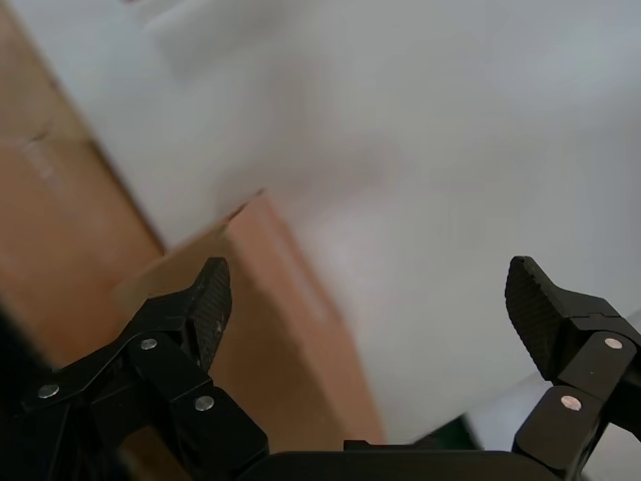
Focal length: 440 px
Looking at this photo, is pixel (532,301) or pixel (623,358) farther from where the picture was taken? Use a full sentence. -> Between pixel (532,301) and pixel (623,358), the object deeper in the scene is pixel (532,301).
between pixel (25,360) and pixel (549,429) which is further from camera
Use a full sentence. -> Of pixel (25,360) and pixel (549,429), the one sitting further away is pixel (25,360).
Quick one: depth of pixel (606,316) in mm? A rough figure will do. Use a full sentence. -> Relative to the camera, pixel (606,316) sits at a depth of 116 mm.
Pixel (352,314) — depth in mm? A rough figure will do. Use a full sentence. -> In camera coordinates, pixel (352,314) has a depth of 435 mm.
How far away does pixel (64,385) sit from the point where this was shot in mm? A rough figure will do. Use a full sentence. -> Pixel (64,385) lies at roughly 96 mm from the camera.
